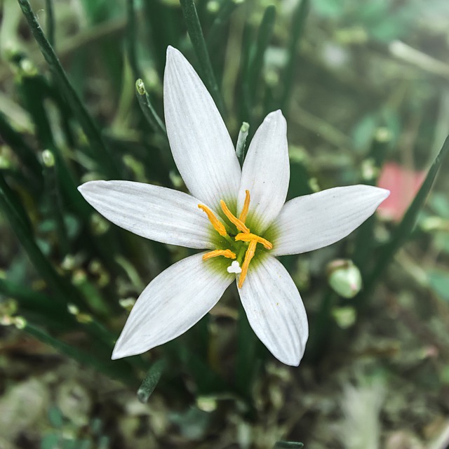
A grasp on the flower center requires a jaw opening of about 16mm.
To fit around the white petal seen at <198, 135>, the fingers should spread 11mm.
Width-wise, the rain lily comes in at 61mm.
The camera is separated from the rain lily by 166mm.
